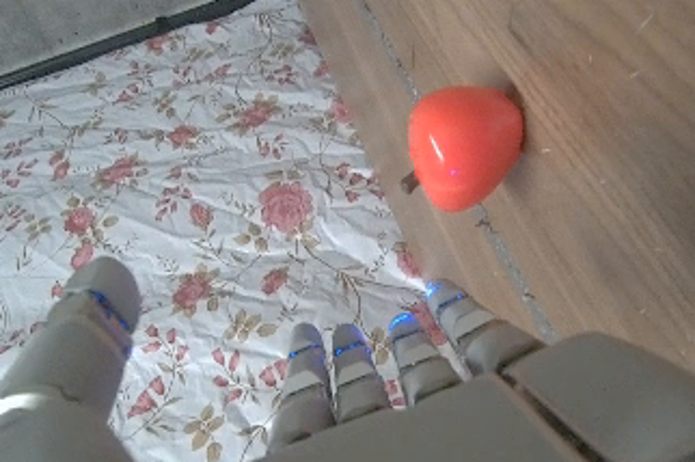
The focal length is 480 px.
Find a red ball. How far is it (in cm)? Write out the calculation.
Position in the image: (465, 141)
Edge pixels: (409, 150), (521, 150)
Size in pixels = 521 − 409 = 112 px
Actual size ≈ 5.8 cm
Distance from the camera = focal length × actual size ÷ size in pixels = 480 × 5.8 ÷ 112 = 24.9 cm
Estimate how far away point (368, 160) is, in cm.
73.7
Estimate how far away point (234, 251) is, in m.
0.706
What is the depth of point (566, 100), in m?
0.208
